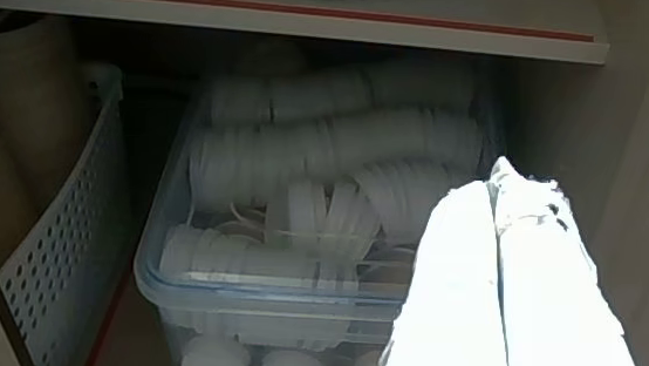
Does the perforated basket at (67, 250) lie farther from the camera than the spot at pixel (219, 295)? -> yes
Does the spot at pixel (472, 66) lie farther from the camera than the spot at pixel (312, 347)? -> yes
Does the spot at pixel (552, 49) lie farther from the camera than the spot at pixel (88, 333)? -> no
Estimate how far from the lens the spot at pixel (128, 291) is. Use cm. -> Maybe 86.1 centimeters.
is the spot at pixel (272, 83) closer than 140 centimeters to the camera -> yes
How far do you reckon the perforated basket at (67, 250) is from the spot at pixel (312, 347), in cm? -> Around 26.3 centimeters.
